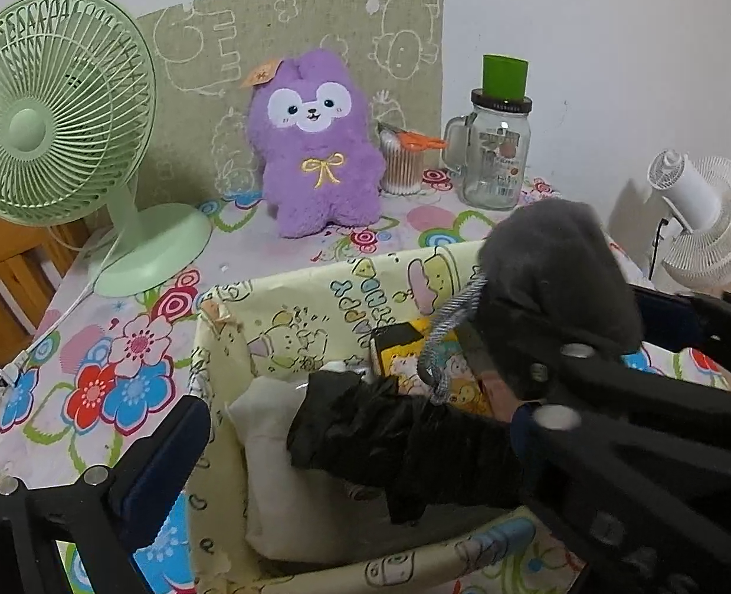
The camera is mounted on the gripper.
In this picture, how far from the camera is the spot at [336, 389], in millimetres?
150
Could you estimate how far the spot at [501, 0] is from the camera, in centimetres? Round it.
35
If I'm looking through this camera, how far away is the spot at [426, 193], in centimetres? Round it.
45
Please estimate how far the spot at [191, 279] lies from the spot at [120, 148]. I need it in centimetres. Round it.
16
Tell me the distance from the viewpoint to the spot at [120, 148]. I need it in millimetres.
230
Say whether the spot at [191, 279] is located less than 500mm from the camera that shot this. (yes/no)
Yes.
